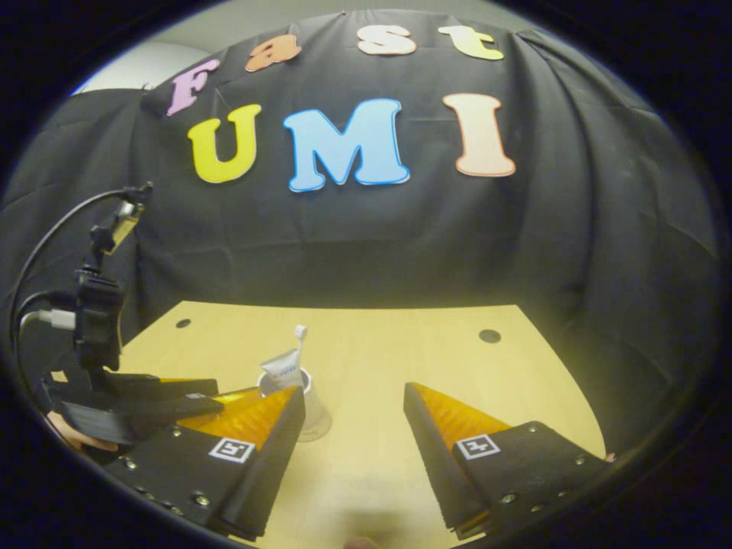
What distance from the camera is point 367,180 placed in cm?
58.5

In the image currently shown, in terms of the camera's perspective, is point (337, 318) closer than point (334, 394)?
No

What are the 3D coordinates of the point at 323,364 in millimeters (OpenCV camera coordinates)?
(-84, 204, 456)

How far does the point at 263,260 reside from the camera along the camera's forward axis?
0.695m

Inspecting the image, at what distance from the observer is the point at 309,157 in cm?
58.3

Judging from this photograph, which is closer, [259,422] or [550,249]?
[259,422]

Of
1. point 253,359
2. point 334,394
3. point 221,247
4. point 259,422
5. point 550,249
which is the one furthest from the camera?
point 221,247

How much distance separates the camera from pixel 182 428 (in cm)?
6.0

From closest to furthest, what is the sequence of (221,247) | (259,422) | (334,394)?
(259,422)
(334,394)
(221,247)

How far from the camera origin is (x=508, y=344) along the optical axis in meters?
0.459

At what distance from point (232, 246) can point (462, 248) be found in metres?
0.678

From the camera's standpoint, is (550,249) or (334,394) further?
(550,249)

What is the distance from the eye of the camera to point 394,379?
0.408 metres

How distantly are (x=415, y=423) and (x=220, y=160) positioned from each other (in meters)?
0.857

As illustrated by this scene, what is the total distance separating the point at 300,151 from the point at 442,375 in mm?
702

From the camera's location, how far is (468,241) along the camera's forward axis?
1.973ft

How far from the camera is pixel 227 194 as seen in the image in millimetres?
631

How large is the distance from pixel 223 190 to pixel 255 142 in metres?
0.197

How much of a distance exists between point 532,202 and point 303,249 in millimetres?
670

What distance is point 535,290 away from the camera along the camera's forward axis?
61.2 cm

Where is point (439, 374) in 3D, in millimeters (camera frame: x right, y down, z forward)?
(140, 209, 408)

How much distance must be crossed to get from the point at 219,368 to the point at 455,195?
0.721 meters

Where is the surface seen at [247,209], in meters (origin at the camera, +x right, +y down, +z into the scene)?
(-0.351, -0.224, 0.646)
